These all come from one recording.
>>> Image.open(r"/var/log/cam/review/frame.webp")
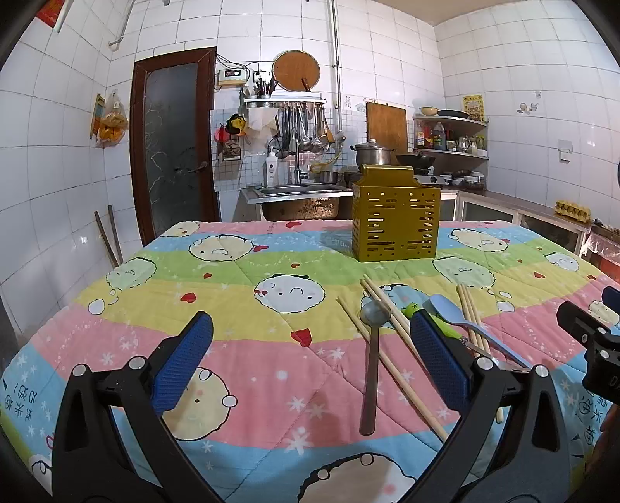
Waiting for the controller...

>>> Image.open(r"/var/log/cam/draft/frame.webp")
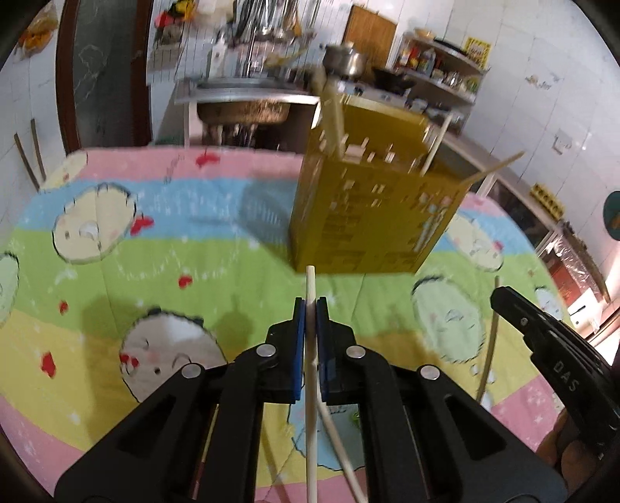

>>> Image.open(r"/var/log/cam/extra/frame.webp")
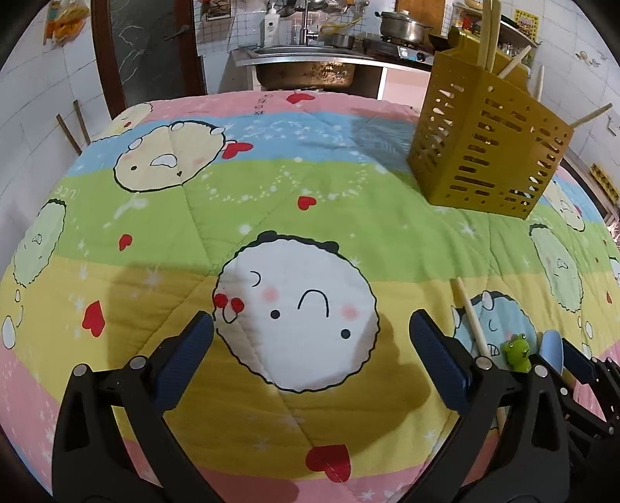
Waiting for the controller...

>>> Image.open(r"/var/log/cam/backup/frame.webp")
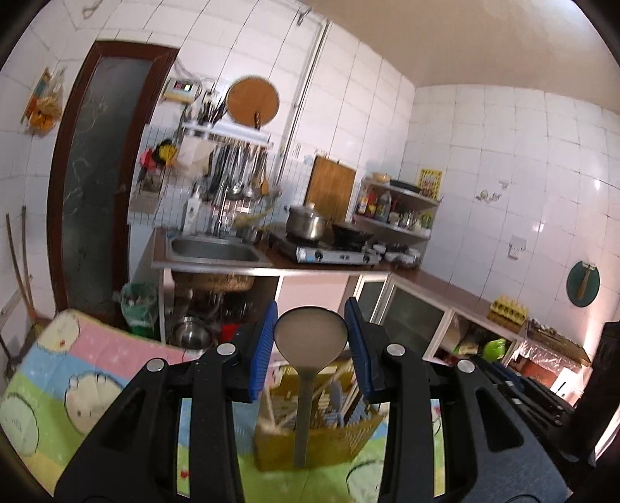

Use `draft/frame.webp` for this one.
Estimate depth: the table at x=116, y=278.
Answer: ~0.18 m.
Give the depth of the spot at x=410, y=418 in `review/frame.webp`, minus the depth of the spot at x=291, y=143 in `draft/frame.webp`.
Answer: -1.06 m.
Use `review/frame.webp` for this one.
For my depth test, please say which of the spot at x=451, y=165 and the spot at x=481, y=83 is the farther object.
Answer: The spot at x=451, y=165.
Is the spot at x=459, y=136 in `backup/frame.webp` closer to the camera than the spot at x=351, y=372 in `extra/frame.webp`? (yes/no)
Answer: No.
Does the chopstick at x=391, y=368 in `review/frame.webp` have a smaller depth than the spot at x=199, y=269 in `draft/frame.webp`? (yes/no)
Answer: Yes.
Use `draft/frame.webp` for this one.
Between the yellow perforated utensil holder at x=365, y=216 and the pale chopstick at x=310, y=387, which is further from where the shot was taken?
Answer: The yellow perforated utensil holder.
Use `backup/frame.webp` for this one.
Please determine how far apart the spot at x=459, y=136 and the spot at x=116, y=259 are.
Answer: ~2.91 m.
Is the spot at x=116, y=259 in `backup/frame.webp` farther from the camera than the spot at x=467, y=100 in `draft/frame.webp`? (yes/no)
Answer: No.
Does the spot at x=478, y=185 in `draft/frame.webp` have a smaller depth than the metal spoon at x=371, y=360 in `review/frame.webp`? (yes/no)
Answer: No.
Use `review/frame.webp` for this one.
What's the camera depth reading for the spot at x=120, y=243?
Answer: ~1.39 m.
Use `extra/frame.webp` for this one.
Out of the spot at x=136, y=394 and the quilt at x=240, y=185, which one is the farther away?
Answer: The quilt at x=240, y=185.
